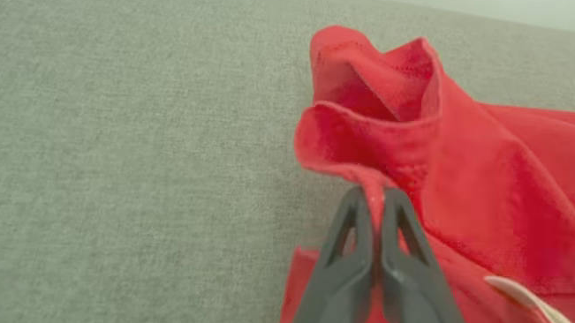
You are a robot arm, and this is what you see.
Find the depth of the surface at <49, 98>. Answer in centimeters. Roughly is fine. The surface at <49, 98> sits about 21 cm away.
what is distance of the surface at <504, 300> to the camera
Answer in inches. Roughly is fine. Its depth is about 5 in.
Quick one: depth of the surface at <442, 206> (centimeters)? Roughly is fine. 14 cm.
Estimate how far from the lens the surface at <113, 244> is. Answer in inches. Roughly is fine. It's about 6 in away.
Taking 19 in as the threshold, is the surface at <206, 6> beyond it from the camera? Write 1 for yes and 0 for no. 0
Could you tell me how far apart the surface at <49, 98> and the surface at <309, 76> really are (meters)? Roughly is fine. roughly 0.12 m
